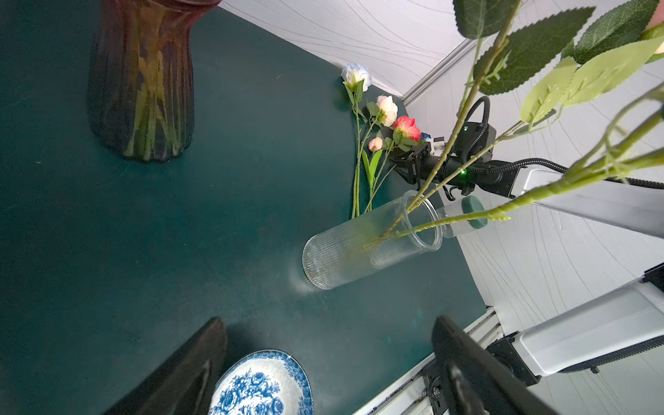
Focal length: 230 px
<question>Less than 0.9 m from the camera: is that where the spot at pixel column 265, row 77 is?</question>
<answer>Yes</answer>
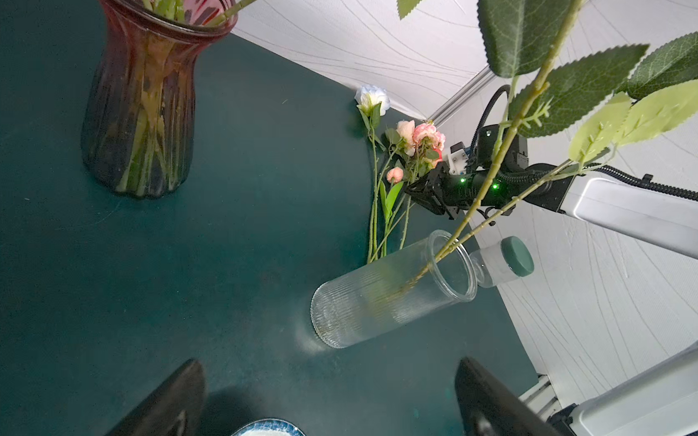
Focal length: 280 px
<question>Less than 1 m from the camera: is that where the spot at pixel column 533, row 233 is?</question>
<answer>Yes</answer>
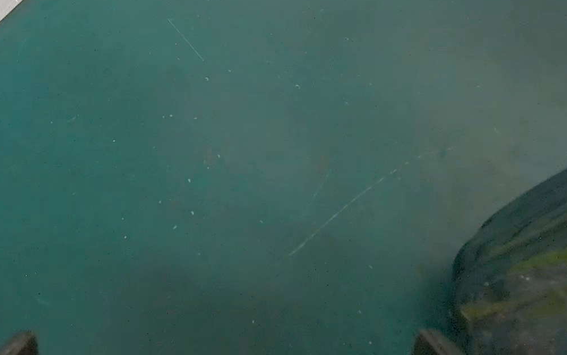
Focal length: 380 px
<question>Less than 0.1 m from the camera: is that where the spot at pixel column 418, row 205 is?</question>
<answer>No</answer>
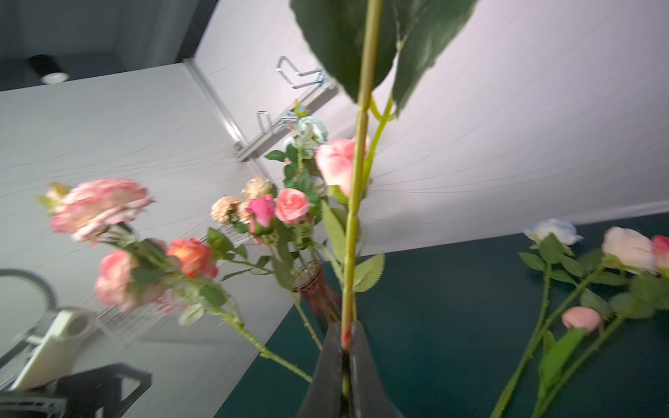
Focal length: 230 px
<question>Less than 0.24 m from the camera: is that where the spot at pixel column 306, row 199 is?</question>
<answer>No</answer>
